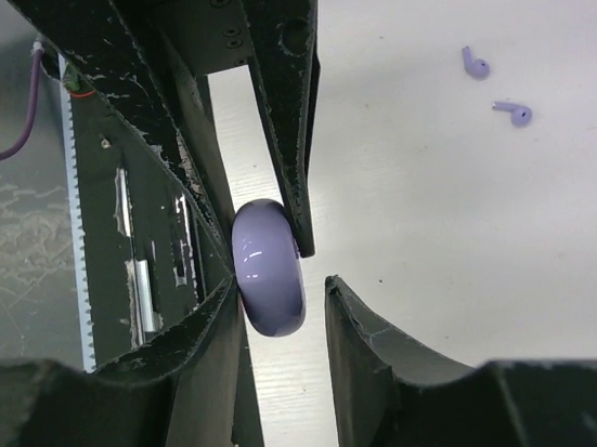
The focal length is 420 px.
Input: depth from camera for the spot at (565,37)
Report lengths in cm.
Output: Approximately 37.4 centimeters.
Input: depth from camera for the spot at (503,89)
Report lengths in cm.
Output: Approximately 37.6 centimeters.
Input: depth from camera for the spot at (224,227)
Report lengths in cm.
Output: Approximately 14.0 centimeters.
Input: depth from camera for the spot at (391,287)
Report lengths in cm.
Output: Approximately 36.7 centimeters.
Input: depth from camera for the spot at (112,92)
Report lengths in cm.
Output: Approximately 10.5 centimeters.
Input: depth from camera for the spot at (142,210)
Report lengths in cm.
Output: Approximately 41.7 centimeters.
